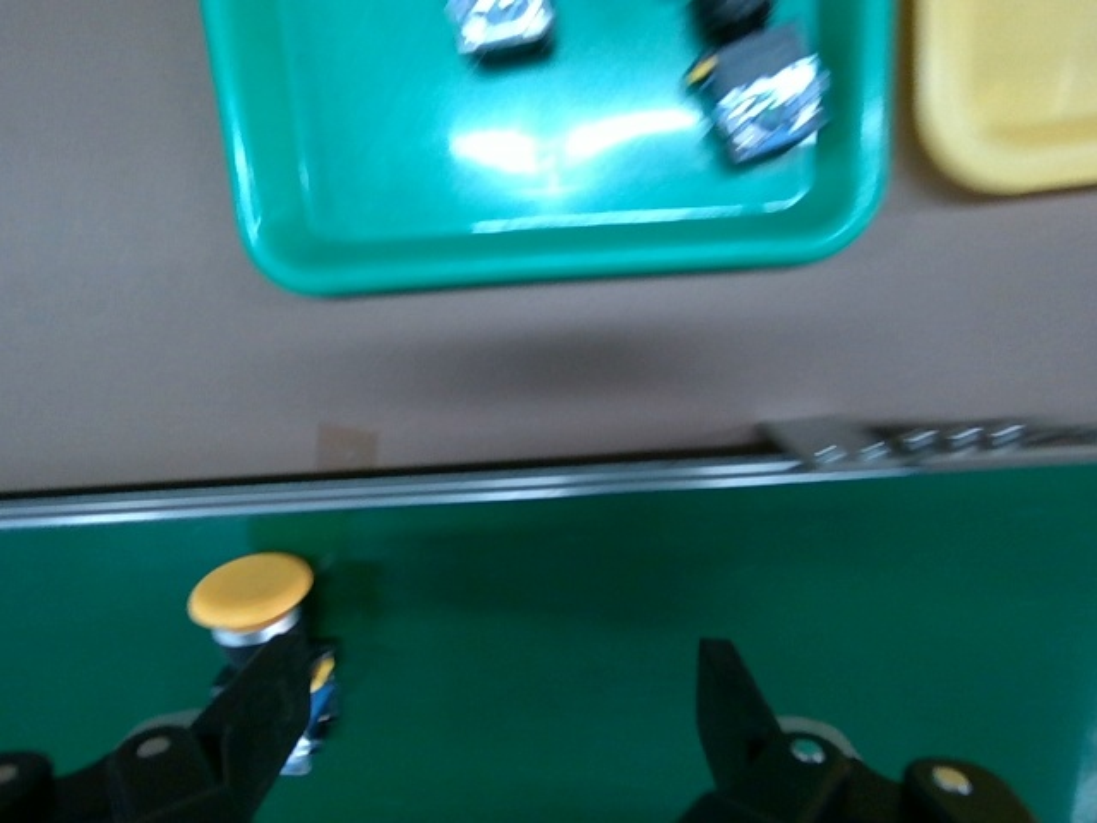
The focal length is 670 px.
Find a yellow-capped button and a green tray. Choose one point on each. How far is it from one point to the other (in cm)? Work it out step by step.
Yellow-capped button: at (249, 592), depth ≈ 23.1 cm
Green tray: at (398, 167), depth ≈ 27.7 cm
Difference in the image plane ≈ 17.1 cm
Depth difference = 27.7 − 23.1 = 4.6 cm
Total distance = √(difference in the image plane² + depth difference²) = √(17.1² + 4.6²) = 17.7 cm
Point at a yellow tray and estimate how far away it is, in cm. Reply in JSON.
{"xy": [1003, 67], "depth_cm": 25.2}
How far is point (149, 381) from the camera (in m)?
0.310
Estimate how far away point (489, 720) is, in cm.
25.7
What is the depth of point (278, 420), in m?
0.309
